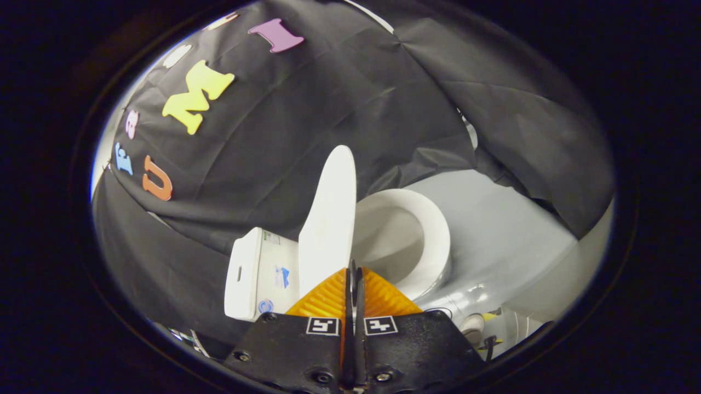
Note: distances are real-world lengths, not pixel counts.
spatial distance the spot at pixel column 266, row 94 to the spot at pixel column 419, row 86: 68 cm
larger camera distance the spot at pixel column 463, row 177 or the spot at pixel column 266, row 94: the spot at pixel column 463, row 177
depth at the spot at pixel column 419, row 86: 60 cm
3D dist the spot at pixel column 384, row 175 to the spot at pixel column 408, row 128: 38 cm
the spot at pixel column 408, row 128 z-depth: 84 cm
